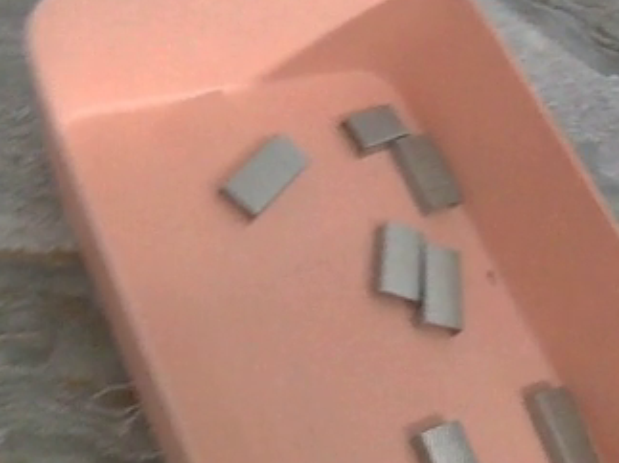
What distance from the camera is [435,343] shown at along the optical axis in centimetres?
21.3

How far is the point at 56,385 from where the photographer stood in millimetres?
175

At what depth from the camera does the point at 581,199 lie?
20.7cm

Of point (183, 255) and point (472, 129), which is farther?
point (472, 129)

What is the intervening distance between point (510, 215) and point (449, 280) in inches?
1.19

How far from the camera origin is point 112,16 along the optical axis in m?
0.185

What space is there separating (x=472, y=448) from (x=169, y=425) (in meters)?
0.095

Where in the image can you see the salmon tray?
(92,186)

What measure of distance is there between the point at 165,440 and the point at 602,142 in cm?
20.8

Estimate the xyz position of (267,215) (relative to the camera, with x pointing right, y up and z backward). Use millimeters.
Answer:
(-12, 5, -214)

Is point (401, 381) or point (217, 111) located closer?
point (401, 381)

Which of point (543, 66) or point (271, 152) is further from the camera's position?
point (543, 66)

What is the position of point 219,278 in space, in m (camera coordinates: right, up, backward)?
(-0.023, -0.012, -0.200)

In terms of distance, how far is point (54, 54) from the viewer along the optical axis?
17.9 cm

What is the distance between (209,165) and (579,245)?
0.108 metres

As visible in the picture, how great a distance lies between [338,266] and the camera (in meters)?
0.214

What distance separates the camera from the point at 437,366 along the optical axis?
210 millimetres

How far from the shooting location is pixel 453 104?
0.789 ft
